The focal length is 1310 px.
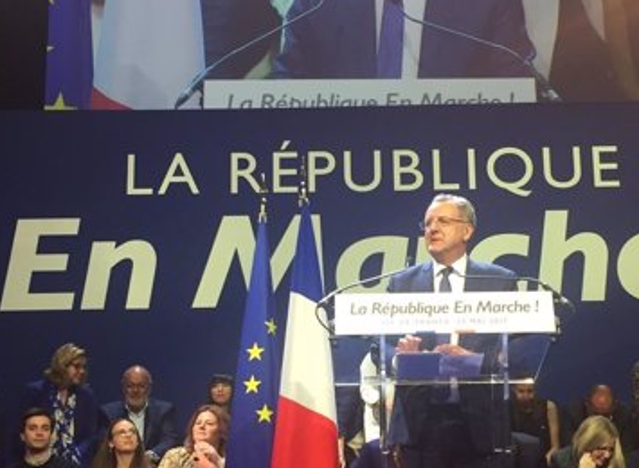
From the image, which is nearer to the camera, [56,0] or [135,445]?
[135,445]

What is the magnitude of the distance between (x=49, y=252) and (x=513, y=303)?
4895mm

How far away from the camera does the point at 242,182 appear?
820 cm

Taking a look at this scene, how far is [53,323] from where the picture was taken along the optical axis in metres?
8.04

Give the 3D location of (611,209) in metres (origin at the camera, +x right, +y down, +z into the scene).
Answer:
(1.83, -0.15, 8.11)

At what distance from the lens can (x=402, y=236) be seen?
8.15 meters

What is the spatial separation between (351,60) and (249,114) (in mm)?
751

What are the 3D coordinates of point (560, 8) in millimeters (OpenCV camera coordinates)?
(1544, -1447, 8349)

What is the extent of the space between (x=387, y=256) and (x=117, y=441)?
2.43 meters

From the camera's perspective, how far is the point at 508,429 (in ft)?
13.1

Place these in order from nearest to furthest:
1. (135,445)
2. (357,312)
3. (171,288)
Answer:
(357,312), (135,445), (171,288)

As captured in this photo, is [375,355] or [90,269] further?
[90,269]

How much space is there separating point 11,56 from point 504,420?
5565 mm

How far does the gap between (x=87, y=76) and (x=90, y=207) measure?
2.82 ft

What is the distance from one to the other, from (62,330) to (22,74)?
5.76 ft

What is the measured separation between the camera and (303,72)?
27.5 feet

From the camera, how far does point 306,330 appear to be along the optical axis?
221 inches

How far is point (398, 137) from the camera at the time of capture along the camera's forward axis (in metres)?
8.21

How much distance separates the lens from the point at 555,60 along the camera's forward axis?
8.34 meters

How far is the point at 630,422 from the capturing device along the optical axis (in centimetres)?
662

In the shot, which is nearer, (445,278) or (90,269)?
(445,278)

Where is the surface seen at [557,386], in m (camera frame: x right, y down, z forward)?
(1.44, 0.92, 7.85)

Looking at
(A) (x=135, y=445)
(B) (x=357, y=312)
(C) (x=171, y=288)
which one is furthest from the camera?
(C) (x=171, y=288)
